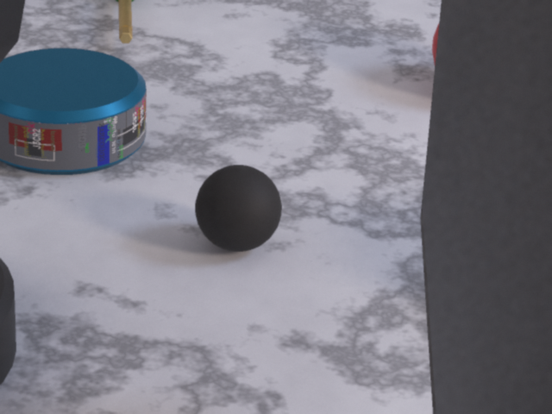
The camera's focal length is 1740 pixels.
Between the ball @ (238, 208) and the can @ (70, 111), how far is it, in meters?
0.117
Pick the nearer of point (451, 64) and the ball @ (238, 208).
point (451, 64)
Who's farther from the camera here, the can @ (70, 111) or point (30, 44)?
point (30, 44)
